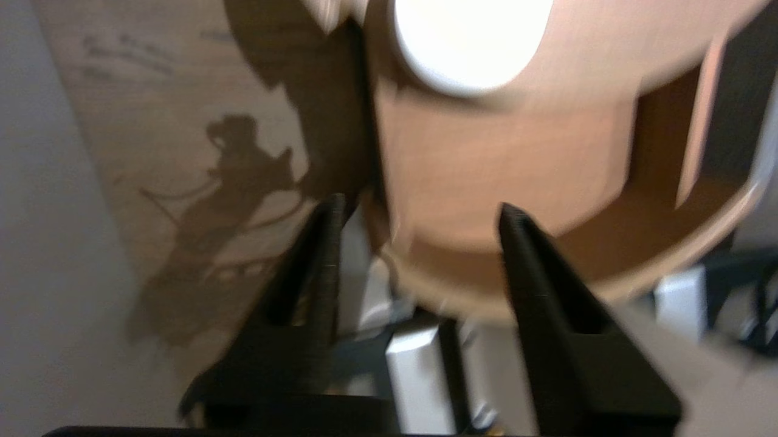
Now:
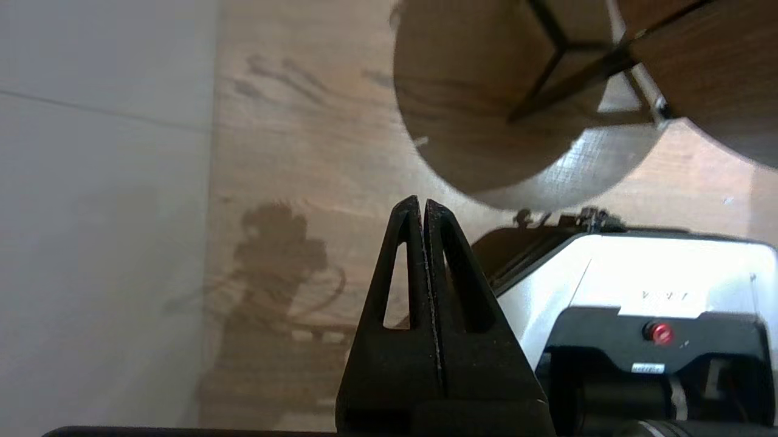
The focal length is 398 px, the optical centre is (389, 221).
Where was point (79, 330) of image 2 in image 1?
[27, 327]
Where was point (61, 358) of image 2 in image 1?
[21, 351]
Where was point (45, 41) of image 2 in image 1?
out of view
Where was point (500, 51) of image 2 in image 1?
out of view
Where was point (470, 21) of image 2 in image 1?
out of view
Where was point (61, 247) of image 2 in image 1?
out of view
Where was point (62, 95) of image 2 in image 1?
out of view
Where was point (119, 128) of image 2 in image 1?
out of view
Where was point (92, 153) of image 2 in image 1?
out of view
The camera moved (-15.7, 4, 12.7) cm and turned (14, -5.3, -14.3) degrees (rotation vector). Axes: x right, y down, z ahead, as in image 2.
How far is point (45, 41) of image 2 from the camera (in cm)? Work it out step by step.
In image 1: out of view, so can't triangulate
Estimated depth ≈ 39.0 cm
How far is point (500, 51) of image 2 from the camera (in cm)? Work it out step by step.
In image 1: out of view, so can't triangulate
Estimated depth ≈ 72.5 cm
